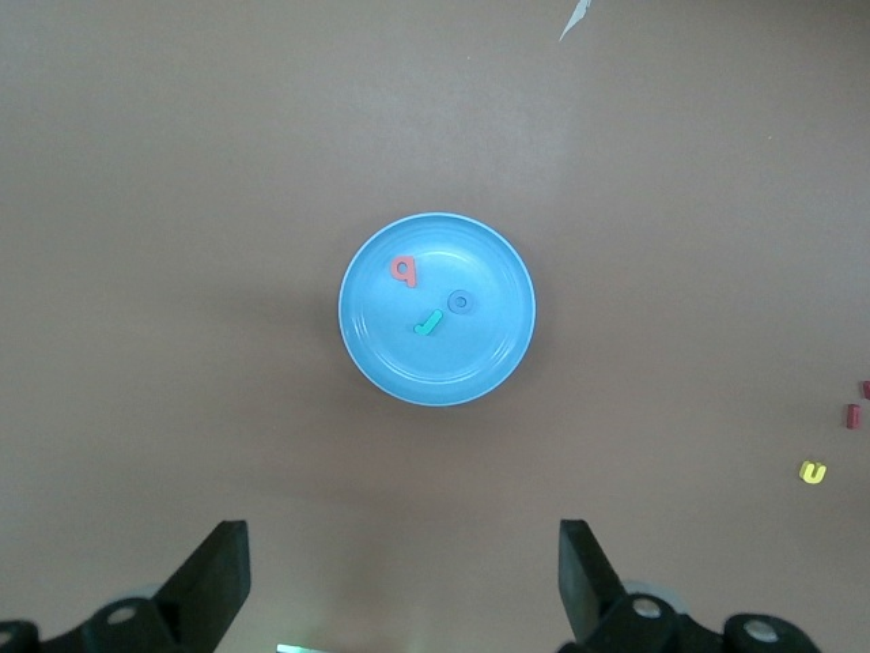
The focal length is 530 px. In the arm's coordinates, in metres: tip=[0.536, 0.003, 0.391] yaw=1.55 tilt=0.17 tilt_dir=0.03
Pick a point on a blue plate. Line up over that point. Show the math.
Blue plate: at (437, 299)
Going straight down, the gripper lands at: (425, 293)
Error right in the picture ~ 0.012 m
Error up in the picture ~ -0.007 m
Picture right, in the arm's axes = (cos(yaw), sin(yaw)) = (cos(1.55), sin(1.55)) = (0.021, 1.000)
Picture up, in the arm's axes = (-sin(yaw), cos(yaw)) = (-1.000, 0.021)
Move = error right * picture right + error up * picture up = 0.012 * (0.021, 1.000) + (-0.007) * (-1.000, 0.021) = (0.007, 0.012) m
New position = tip + move = (0.536, 0.003) + (0.007, 0.012) = (0.543, 0.015) m
Length of the move = sqrt(0.007**2 + 0.012**2) = 0.014 m
Lined up to begin with (within 0.02 m)? 0.014 < 0.02, so yes
